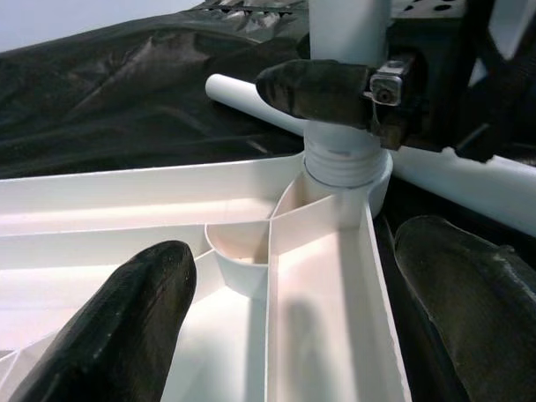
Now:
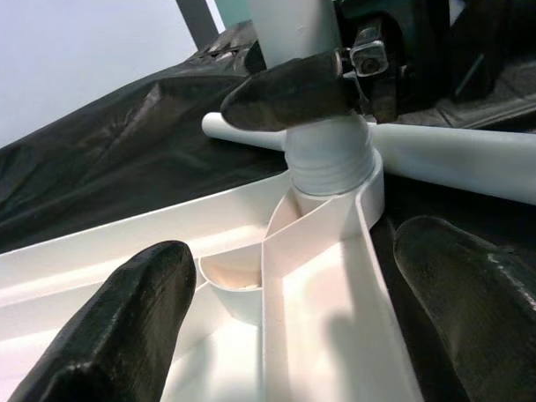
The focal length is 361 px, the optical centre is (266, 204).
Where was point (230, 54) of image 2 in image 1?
[242, 13]
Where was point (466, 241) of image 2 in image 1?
on the gripper
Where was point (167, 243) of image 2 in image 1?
on the gripper
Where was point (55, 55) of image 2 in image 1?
out of view
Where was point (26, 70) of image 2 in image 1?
out of view
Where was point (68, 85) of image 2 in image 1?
[60, 4]
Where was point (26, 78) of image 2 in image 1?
out of view
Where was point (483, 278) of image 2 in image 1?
on the gripper
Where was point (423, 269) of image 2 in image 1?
on the gripper
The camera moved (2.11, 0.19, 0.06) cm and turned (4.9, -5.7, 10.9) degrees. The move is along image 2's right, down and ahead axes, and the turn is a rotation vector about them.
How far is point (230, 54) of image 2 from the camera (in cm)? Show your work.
Same point in image 1: (242, 13)
Lens distortion: small
With the camera's turn undone = (242, 13) rotated by (-4.9, 5.7, -10.9) degrees = (247, 56)
Shift in x = 247 - 230 = 17 px
Pixels from centre = 247 - 266 = -19 px
Depth = (focal length * move right - pixels from centre * move ahead) / shift = (361 * 2.11 - (-19) * 0.06) / 17 = (761.71 - (-1.14)) / 17 = 762.85 / 17 = 44.9 cm
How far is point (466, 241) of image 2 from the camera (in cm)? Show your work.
Same point in image 1: it moves with the camera, so can't triangulate
Depth by eye: about 7.6 cm
